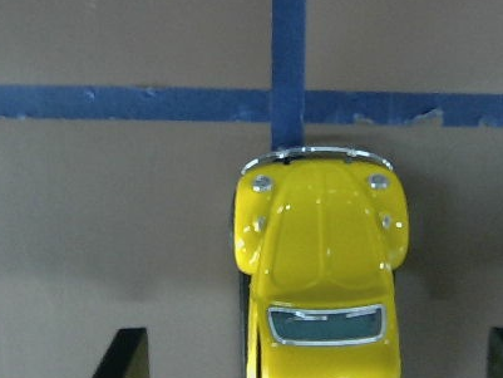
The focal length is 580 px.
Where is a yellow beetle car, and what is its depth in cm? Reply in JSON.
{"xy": [320, 214], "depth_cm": 15.1}
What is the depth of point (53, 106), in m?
0.173
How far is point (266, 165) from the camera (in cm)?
16.6
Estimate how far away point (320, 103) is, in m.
0.173
